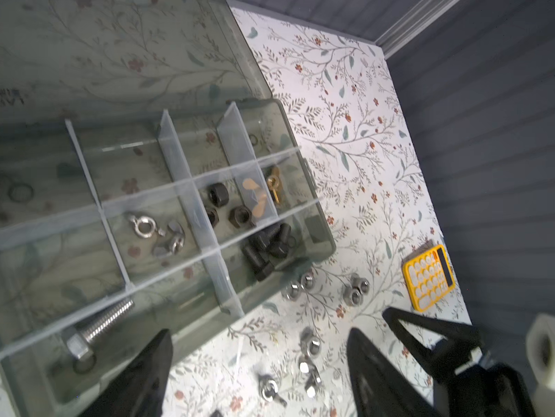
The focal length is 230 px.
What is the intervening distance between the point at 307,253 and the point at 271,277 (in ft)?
0.226

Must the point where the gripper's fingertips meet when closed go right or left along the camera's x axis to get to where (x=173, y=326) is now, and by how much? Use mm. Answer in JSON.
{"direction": "left", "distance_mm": 94}

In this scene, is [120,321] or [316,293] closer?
[120,321]

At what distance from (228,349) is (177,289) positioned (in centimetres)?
8.4

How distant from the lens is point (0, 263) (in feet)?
0.536

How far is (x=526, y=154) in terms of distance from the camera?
47.9 cm

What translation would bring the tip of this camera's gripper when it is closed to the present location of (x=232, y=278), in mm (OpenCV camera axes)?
(-44, 24, 172)

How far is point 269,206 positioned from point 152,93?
17.9cm

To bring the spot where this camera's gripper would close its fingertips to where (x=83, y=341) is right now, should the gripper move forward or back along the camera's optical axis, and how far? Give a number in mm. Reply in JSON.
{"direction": "forward", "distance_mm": 70}

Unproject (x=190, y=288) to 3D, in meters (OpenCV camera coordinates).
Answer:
(-0.092, 0.078, 0.238)

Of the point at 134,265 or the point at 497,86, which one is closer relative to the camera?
the point at 134,265

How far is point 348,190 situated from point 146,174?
31.6 centimetres

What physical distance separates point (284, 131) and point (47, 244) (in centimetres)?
26.5

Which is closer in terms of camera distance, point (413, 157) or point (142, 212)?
point (142, 212)

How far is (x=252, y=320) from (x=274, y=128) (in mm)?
228

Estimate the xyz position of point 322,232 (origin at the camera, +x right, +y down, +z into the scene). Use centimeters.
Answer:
(5.7, 3.0, 31.1)

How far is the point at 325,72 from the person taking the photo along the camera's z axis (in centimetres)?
44.8

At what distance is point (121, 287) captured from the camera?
204 mm

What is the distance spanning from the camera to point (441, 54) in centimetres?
55.1

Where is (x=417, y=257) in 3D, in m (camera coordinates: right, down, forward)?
(0.270, 0.089, 0.479)

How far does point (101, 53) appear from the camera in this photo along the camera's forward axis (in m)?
0.232

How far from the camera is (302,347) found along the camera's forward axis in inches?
11.80

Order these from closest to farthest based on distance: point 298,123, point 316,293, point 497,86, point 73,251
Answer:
point 73,251 → point 316,293 → point 298,123 → point 497,86

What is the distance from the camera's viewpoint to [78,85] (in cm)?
21.5

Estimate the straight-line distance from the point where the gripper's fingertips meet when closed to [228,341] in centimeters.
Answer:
18.5

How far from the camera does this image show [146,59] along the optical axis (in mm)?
258

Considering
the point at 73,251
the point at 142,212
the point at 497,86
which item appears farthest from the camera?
the point at 497,86
